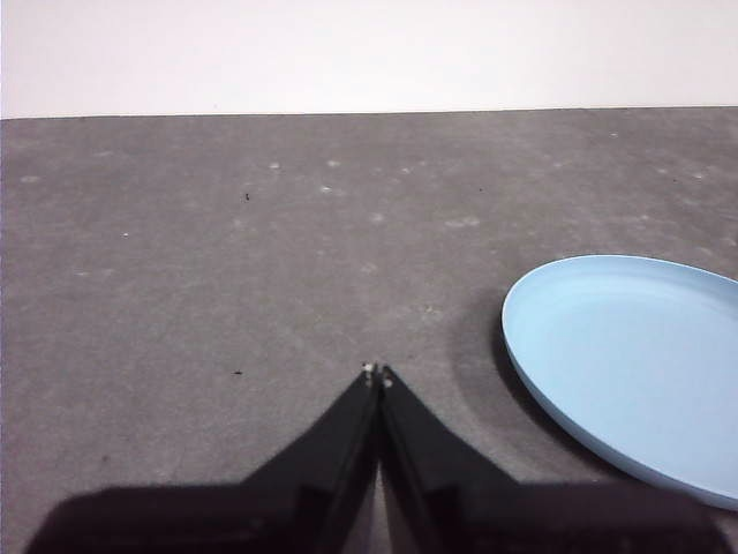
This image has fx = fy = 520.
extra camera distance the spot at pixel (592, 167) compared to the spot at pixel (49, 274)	23.3 cm
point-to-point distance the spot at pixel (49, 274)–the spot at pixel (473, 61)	61.2 cm
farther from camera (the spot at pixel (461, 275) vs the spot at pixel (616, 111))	the spot at pixel (616, 111)
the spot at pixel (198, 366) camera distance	30.2 cm
